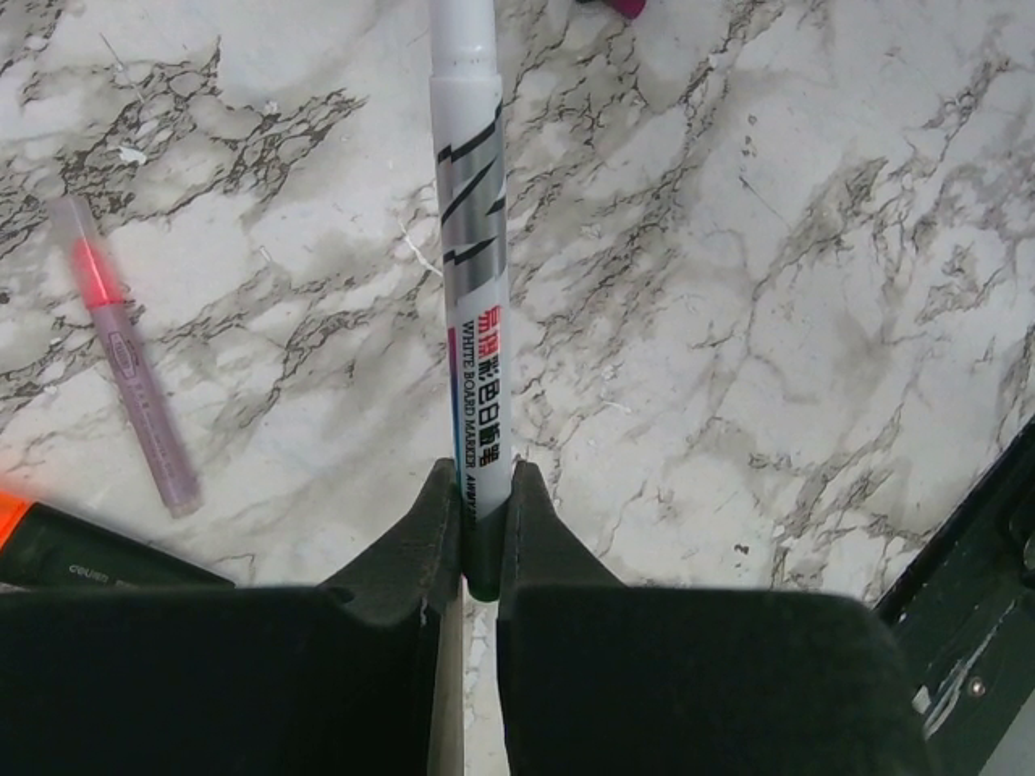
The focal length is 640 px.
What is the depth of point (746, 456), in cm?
33.9
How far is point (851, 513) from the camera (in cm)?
36.6
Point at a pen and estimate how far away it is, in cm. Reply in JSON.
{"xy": [70, 210], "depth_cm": 22.1}
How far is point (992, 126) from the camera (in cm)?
41.6
